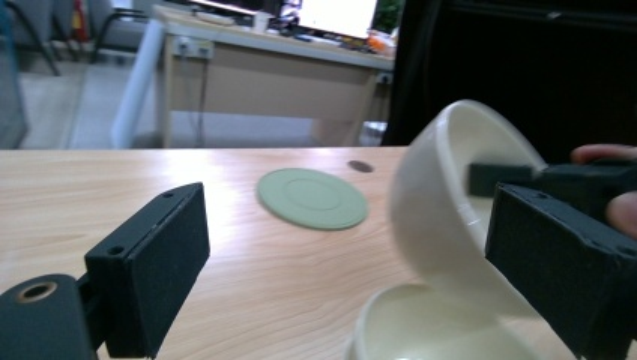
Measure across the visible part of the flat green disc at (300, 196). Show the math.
Actual size ≈ 15.7 cm
Opposite edges: (257, 187), (367, 211)
Size in the image = √((367 - 257)² + (211 - 187)²) = 113 px
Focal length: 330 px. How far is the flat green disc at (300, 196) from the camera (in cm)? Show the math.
Distance = focal length × actual size / size in the image = 330 × 15.7 / 113 = 45.8 cm
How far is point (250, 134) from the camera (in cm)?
234.7
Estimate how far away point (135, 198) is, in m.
0.38
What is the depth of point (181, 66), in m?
1.44
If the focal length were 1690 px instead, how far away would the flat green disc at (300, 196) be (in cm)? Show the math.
Distance = focal length × actual size / size in the image = 1690 × 15.7 / 113 = 234.8 cm
